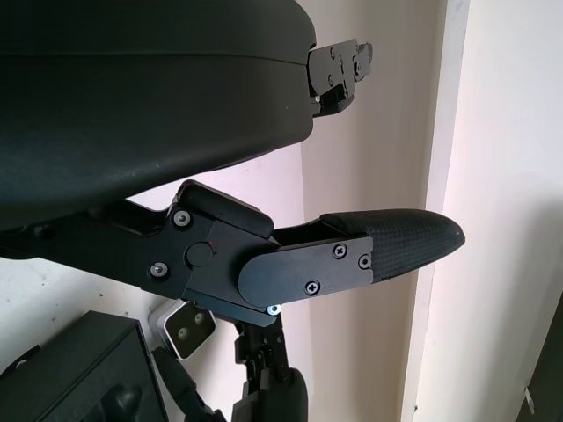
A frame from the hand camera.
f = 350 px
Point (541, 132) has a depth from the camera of 16.2 in.
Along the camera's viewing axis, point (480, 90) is 16.0 in out.
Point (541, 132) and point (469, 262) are 7.8 in apart.
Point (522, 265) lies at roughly 19.2 in from the camera.
